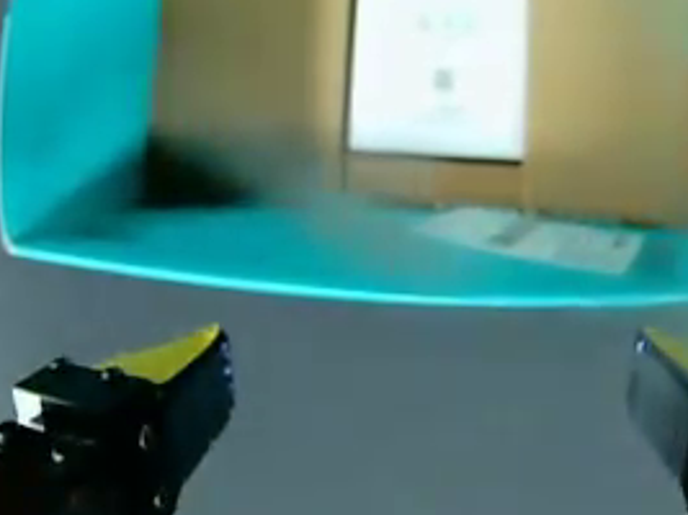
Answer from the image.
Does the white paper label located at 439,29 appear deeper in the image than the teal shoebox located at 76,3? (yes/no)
yes

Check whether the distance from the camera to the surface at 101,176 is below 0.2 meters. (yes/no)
no

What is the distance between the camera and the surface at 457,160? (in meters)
approximately 0.338 meters

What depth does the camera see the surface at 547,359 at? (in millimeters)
approximately 357 millimeters

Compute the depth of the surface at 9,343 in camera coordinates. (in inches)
approximately 17.0 inches

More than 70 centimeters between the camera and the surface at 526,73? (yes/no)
no

